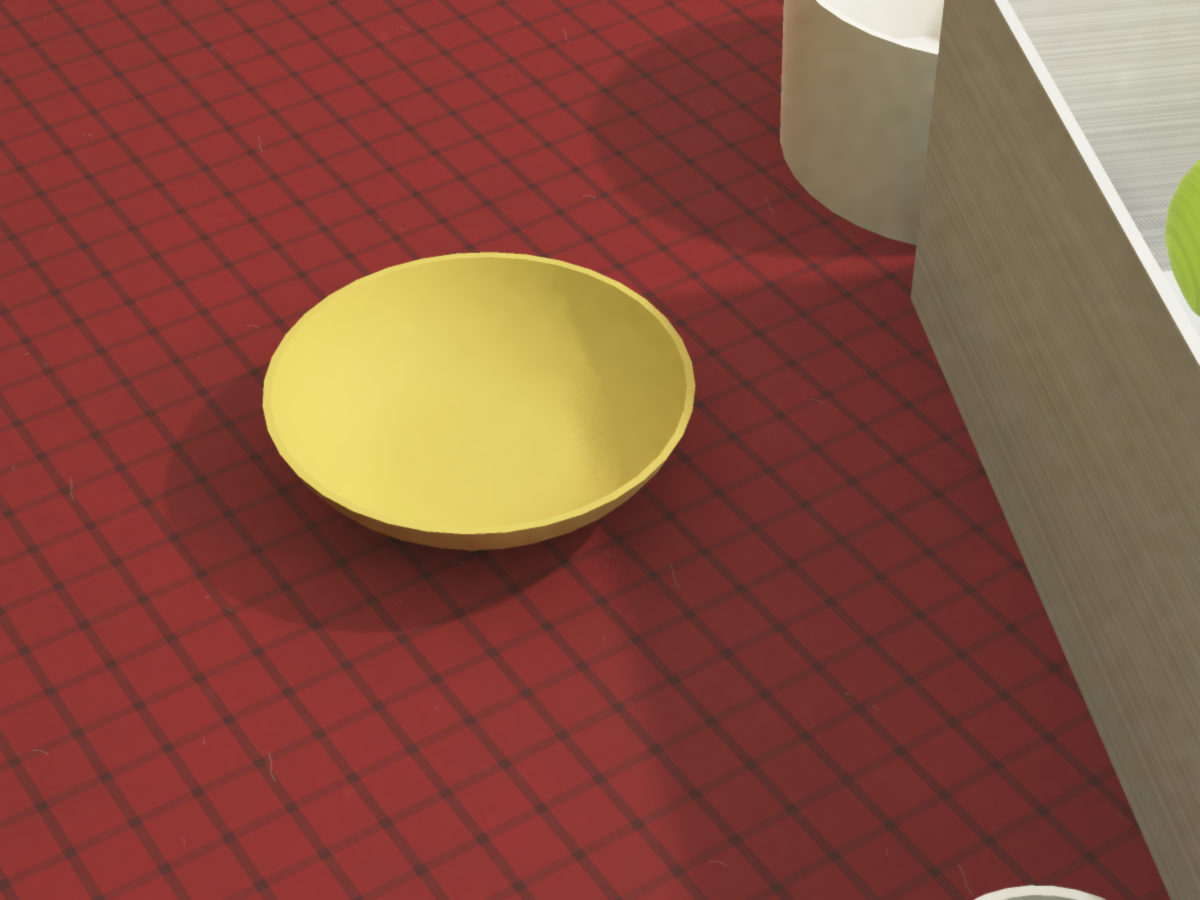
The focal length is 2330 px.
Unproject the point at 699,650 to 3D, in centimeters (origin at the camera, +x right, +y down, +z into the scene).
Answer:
(3.4, 6.9, 80.3)

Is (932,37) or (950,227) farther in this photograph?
(932,37)

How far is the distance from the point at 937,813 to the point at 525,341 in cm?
26.2

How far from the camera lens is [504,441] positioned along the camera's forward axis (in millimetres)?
877

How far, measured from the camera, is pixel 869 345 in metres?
0.925

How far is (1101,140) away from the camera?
90.4cm

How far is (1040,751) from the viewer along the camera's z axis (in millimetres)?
770

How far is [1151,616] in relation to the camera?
713mm

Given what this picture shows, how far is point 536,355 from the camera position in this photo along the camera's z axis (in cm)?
90.4

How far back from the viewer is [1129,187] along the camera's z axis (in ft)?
3.027

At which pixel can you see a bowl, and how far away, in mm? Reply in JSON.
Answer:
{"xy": [479, 399], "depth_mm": 895}

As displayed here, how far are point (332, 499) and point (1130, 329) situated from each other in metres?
0.276

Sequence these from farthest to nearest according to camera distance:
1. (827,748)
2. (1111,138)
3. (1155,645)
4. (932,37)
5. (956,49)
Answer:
1. (932,37)
2. (1111,138)
3. (956,49)
4. (827,748)
5. (1155,645)

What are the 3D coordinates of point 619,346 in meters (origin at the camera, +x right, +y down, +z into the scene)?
(0.007, -0.040, 0.890)

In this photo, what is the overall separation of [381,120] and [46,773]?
386mm

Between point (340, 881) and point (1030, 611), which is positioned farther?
point (1030, 611)

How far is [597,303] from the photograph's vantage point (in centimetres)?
89.6

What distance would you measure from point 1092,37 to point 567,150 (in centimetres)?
25.2
